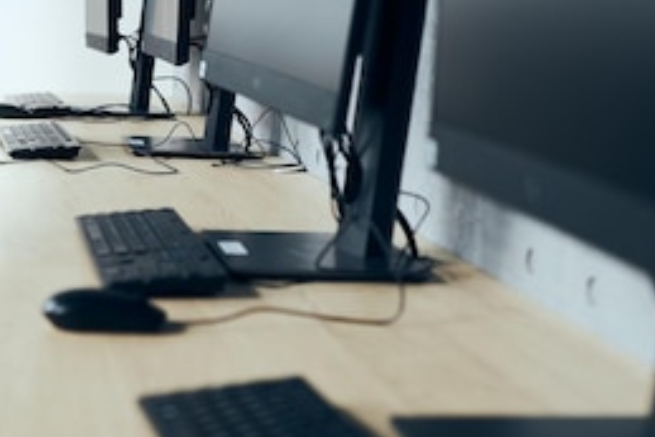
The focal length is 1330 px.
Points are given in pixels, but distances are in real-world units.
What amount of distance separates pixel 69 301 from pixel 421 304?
0.41m

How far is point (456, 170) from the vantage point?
1.18 metres

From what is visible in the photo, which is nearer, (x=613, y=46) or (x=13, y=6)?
(x=613, y=46)

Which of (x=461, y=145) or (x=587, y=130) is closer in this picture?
(x=587, y=130)

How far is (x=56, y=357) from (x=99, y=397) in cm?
12

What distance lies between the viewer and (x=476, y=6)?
3.77ft

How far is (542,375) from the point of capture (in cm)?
125

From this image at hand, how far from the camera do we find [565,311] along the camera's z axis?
150 centimetres

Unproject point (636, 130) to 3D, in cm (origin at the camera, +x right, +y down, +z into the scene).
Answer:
(20, -6, 87)

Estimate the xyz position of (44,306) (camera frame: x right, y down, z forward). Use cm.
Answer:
(-29, 9, 133)

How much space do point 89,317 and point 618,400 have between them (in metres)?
0.50

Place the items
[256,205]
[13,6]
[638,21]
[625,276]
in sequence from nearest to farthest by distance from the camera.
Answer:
[638,21], [625,276], [256,205], [13,6]

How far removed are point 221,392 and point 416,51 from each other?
65 centimetres

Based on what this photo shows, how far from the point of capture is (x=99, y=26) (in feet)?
11.6

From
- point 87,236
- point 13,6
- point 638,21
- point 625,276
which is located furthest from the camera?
point 13,6

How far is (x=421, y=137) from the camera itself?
2.02 metres

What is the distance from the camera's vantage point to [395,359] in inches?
49.7

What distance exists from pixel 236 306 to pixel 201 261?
0.11 m

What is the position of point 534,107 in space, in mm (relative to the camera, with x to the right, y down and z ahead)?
(159, -86, 1028)

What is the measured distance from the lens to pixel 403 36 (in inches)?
61.9

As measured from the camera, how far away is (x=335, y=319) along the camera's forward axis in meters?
1.40

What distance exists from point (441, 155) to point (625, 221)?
1.18ft

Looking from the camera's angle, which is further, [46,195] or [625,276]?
[46,195]
